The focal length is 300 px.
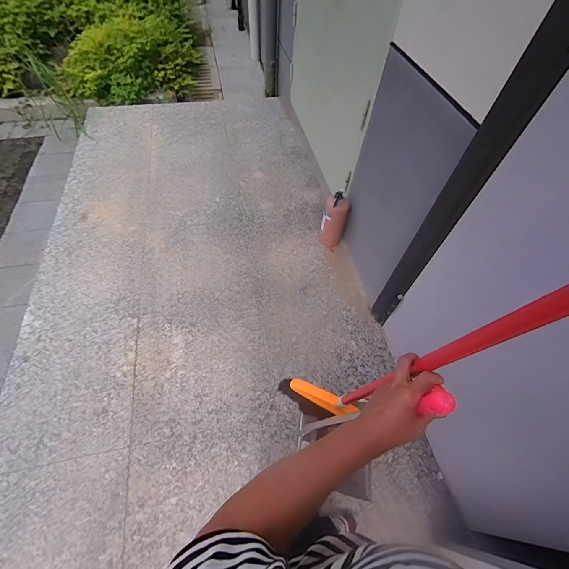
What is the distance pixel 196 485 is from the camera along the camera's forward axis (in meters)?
1.163

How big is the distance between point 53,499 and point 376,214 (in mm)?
1838

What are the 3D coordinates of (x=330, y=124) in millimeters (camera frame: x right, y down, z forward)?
(313, -1079, 2010)

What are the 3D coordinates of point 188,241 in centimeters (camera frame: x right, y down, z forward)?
(-59.8, -27.1, 185.6)

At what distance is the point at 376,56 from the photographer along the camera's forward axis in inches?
58.76

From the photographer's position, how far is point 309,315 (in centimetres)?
160.5

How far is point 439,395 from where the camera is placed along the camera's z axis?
363mm

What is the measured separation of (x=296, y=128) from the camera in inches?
102.25

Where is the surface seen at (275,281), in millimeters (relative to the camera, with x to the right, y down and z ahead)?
(-54, -16, 1709)

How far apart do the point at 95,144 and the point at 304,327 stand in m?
2.214

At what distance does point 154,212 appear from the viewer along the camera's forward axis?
1982mm

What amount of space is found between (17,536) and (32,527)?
4.4 centimetres

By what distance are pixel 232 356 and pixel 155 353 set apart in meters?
0.369

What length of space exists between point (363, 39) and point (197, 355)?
5.949 ft

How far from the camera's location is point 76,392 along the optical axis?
1336 millimetres

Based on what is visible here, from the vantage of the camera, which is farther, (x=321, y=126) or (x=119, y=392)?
(x=321, y=126)

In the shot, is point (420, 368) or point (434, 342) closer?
point (420, 368)

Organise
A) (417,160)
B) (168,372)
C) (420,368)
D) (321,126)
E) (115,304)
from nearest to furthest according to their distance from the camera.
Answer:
(420,368), (417,160), (168,372), (115,304), (321,126)

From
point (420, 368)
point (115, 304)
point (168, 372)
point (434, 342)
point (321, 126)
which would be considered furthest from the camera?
point (321, 126)

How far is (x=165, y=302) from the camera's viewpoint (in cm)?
160.2

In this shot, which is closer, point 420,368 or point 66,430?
point 420,368

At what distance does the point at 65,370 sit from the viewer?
138.0cm

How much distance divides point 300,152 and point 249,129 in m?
0.524
